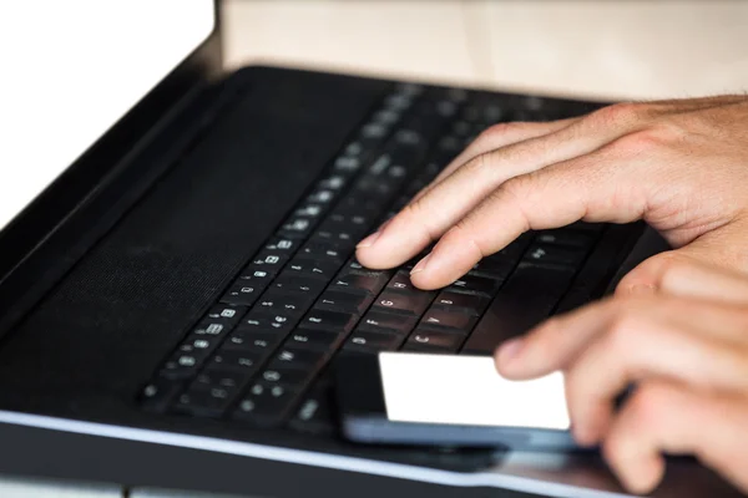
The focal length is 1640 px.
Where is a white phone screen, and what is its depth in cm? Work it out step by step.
Location: (469, 392)
Edge pixels: (382, 380), (566, 407)
Span in pixels = sqrt((566 - 382)^2 + (407 - 380)^2) = 186 px
Actual span: about 5.9 cm
Distance = focal length * actual span / span in pixels = 1640 * 5.9 / 186 = 52.0 cm
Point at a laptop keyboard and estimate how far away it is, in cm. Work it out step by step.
Location: (353, 298)
Edge pixels: (151, 410), (581, 111)
Span in pixels = sqrt((581 - 151)^2 + (410 - 111)^2) = 524 px
Actual span: about 18.6 cm
Distance = focal length * actual span / span in pixels = 1640 * 18.6 / 524 = 58.2 cm
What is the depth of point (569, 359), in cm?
52.1
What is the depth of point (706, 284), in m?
0.531
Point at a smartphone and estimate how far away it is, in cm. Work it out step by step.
Location: (446, 402)
Edge pixels: (334, 390), (569, 420)
Span in pixels = sqrt((569 - 334)^2 + (420 - 390)^2) = 237 px
Actual span: about 7.4 cm
Distance = focal length * actual span / span in pixels = 1640 * 7.4 / 237 = 51.2 cm
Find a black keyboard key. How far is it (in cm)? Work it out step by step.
Location: (519, 306)
Edge pixels: (466, 352), (564, 268)
Span in pixels = sqrt((564 - 466)^2 + (352 - 268)^2) = 129 px
Actual span: about 4.6 cm
Distance = focal length * actual span / span in pixels = 1640 * 4.6 / 129 = 58.5 cm
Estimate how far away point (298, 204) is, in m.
0.638
